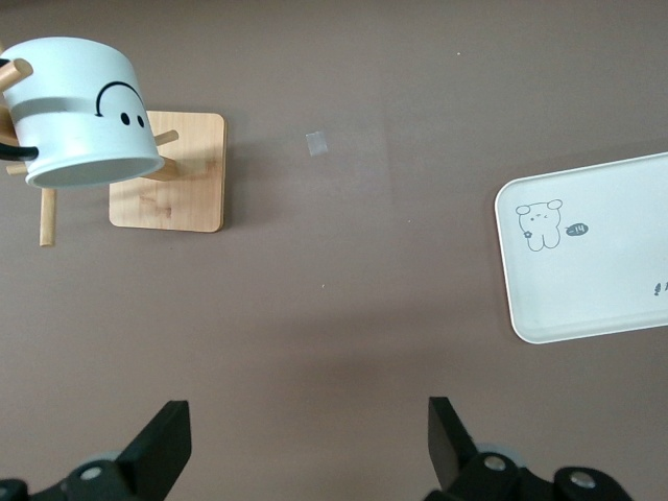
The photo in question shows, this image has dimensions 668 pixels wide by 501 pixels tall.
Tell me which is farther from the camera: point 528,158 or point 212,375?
point 212,375

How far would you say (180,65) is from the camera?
21.70 inches

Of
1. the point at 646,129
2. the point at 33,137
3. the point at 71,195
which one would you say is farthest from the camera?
the point at 71,195

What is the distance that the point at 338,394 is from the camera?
56.6cm

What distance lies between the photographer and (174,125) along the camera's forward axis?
1.803ft

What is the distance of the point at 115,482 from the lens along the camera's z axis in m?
0.10

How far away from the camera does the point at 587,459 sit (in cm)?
54.5

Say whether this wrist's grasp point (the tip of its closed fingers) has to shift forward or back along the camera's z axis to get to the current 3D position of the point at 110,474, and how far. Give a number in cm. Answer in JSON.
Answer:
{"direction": "back", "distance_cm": 6.1}

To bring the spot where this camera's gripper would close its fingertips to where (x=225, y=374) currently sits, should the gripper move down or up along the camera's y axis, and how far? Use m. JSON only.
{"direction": "down", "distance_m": 0.108}

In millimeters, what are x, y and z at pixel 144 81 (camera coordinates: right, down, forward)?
(-267, -240, 557)

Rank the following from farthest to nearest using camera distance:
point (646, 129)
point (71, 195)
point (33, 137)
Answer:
point (71, 195) > point (646, 129) > point (33, 137)

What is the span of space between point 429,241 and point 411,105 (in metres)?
0.18

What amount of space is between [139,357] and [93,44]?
43.9cm

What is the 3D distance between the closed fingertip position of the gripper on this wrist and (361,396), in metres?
0.42

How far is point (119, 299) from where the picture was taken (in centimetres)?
58.1

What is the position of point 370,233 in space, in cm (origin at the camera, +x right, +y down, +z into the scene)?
(4.4, -2.9, 54.7)

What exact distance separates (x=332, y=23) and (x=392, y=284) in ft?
1.17

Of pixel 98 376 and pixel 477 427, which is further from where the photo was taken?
pixel 98 376

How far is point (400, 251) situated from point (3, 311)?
0.59 metres

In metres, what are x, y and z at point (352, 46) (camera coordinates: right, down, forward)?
(0.020, -0.276, 0.532)

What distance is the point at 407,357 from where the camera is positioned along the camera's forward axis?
0.56 meters

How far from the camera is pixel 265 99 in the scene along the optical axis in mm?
546

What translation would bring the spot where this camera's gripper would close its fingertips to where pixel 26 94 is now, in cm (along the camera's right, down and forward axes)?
(-19.5, -16.8, 10.1)

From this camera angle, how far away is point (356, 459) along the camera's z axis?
1.871 ft

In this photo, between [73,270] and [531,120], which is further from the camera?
[73,270]

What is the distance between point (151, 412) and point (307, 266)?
317 millimetres

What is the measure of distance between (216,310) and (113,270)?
16.2 cm
